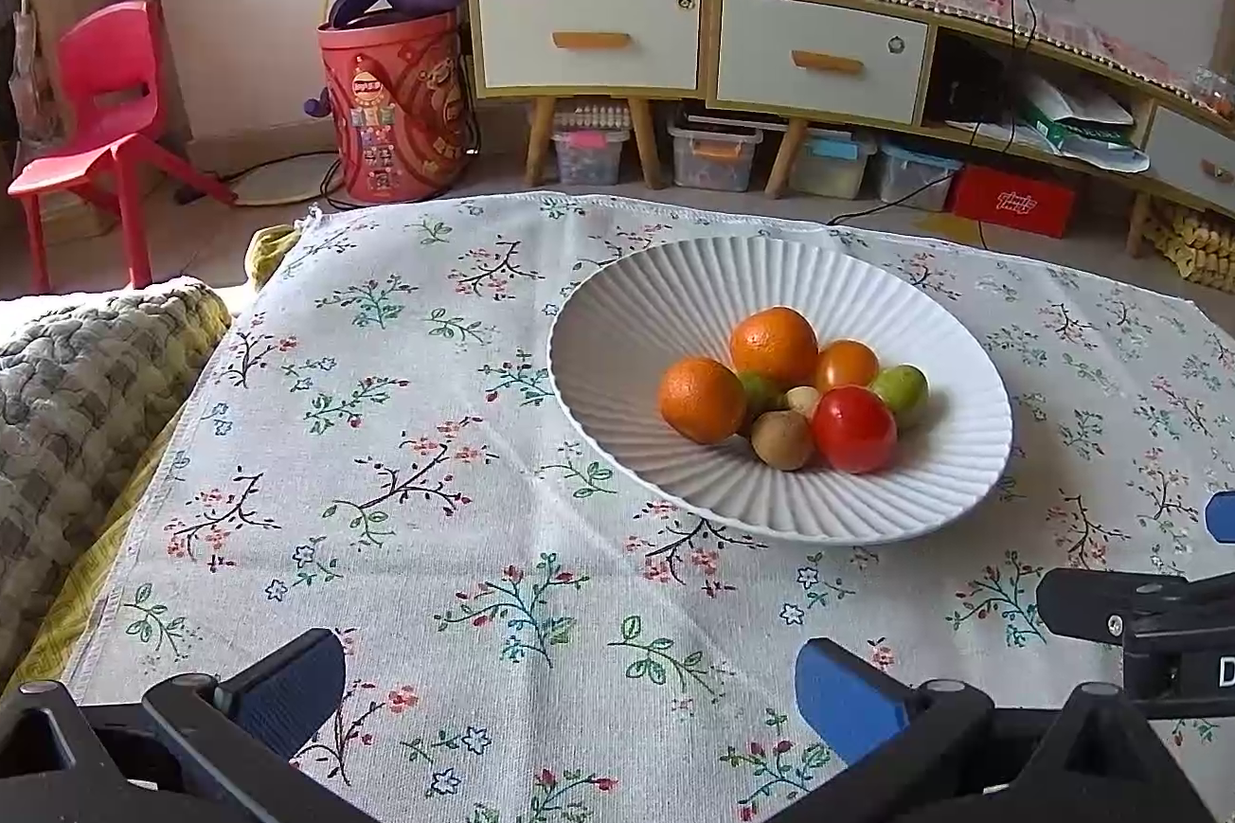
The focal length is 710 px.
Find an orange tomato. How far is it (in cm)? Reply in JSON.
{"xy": [847, 361], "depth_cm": 29.9}
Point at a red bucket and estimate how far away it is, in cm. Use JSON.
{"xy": [394, 71], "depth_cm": 103.9}
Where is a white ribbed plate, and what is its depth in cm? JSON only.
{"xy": [668, 301], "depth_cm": 34.6}
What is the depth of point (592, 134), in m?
1.16
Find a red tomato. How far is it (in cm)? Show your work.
Pixel: (852, 421)
Edge pixels: (853, 386), (853, 473)
Size in pixels = 473 - 386 = 87 px
Physical size: about 3.5 cm
Distance = focal length * physical size / size in pixels = 710 * 3.5 / 87 = 28.6 cm
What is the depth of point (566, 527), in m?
0.28
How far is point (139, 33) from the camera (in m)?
0.92
